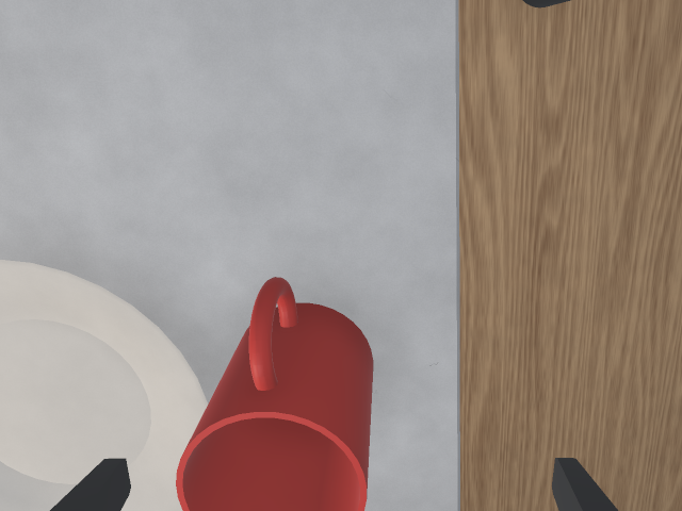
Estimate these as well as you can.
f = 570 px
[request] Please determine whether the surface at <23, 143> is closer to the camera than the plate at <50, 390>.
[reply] yes
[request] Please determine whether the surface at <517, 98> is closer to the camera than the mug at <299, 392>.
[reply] no
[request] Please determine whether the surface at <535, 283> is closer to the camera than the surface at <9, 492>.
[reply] no
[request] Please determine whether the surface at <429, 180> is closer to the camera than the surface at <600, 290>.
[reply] yes
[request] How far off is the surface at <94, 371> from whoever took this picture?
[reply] I'd estimate 36.7 centimetres.
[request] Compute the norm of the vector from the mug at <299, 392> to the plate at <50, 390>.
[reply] Around 20.4 centimetres.
